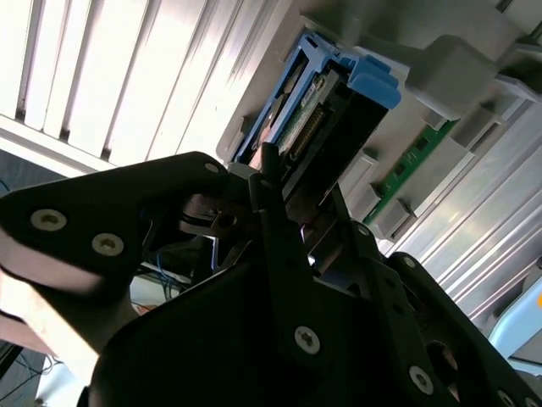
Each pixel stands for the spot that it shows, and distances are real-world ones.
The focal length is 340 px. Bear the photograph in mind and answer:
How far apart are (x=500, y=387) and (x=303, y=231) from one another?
78mm

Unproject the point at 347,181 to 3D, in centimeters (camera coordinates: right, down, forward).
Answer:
(7.4, -1.9, 31.9)

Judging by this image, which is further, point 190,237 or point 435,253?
point 435,253

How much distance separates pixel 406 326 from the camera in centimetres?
8.0

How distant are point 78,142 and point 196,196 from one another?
273 mm

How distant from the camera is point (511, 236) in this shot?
0.367m

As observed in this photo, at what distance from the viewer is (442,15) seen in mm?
256

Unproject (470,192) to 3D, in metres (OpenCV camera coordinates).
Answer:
(0.205, -0.010, 0.340)

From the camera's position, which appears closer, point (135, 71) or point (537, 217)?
point (135, 71)

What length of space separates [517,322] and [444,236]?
0.133 meters

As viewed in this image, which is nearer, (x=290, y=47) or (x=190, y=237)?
(x=190, y=237)

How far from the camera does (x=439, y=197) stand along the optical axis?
34.2 cm

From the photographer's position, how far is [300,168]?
0.125 meters

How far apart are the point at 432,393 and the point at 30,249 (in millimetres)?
82

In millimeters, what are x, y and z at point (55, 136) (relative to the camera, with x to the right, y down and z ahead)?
(-204, -61, 315)

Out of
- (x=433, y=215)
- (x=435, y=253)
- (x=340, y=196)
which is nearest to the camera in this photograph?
(x=340, y=196)

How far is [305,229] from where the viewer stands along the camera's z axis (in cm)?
13.7

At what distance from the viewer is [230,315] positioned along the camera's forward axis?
2.80 inches

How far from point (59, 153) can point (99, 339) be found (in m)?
0.325

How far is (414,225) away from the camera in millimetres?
361

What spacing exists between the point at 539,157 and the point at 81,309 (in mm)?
396

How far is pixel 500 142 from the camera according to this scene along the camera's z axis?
31.2 cm

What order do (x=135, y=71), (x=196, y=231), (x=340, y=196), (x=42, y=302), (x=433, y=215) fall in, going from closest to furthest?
(x=42, y=302) → (x=196, y=231) → (x=340, y=196) → (x=135, y=71) → (x=433, y=215)
